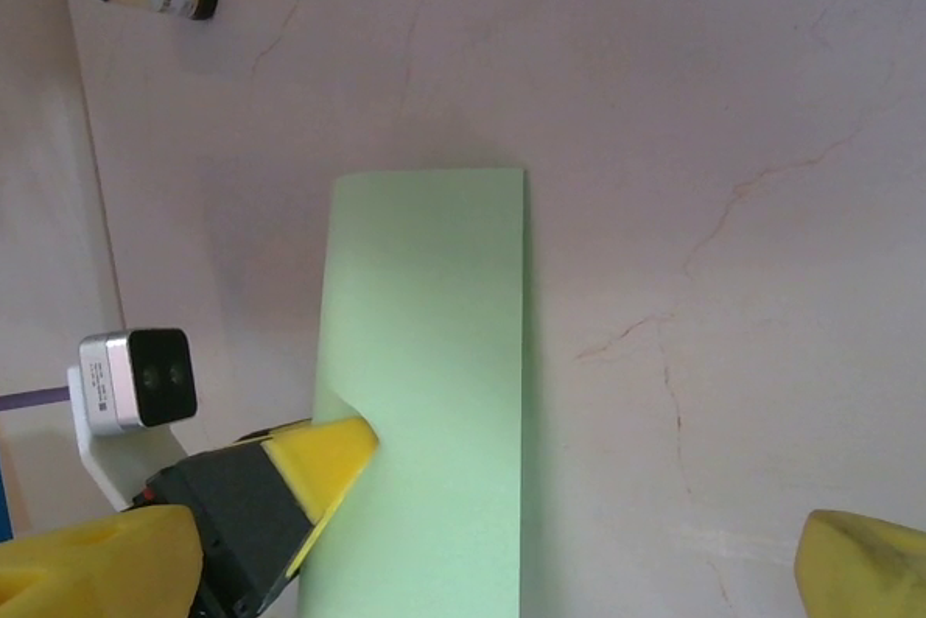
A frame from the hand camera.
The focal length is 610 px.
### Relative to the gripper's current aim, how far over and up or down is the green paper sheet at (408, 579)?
left 3 cm / down 12 cm

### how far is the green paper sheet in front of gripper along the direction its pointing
10 cm

